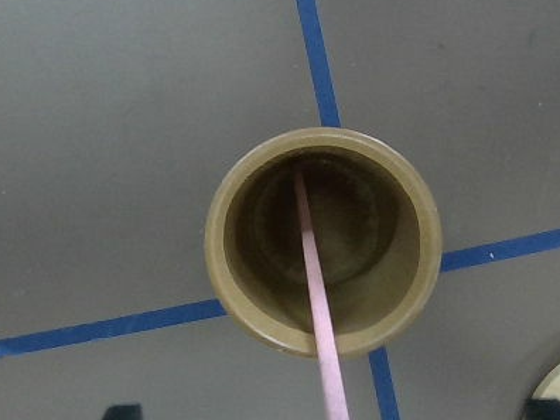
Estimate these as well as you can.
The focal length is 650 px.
Find out if the pink chopstick seen at (x=324, y=366) is farther than 400 millimetres from the camera
Return a boolean. Answer: false
Find out if the wooden cup seen at (x=222, y=253) is farther than 400 millimetres from the camera
Return a boolean. Answer: false
Find out if the surface at (x=140, y=170) is farther than 200 millimetres from the camera
Return a boolean. Answer: true
Find out if the surface at (x=236, y=178) is farther than 100 millimetres from the camera
Return a boolean. Answer: true
Find out if the surface at (x=139, y=325) is farther than 200 millimetres from the camera
Return a boolean. Answer: true
Find out if the surface at (x=28, y=311) is farther than 900 millimetres from the camera
Return a boolean. Answer: false
Please determine how far apart the surface at (x=267, y=115) and the wooden cup seen at (x=222, y=253) are. [millimeters] Roughly is fine. Spell it out. Answer: one hundred thirty-eight millimetres
The surface at (x=72, y=118) is how far from the camera? [millimeters] Roughly is fine. Spell it out. Answer: three hundred fifty-seven millimetres
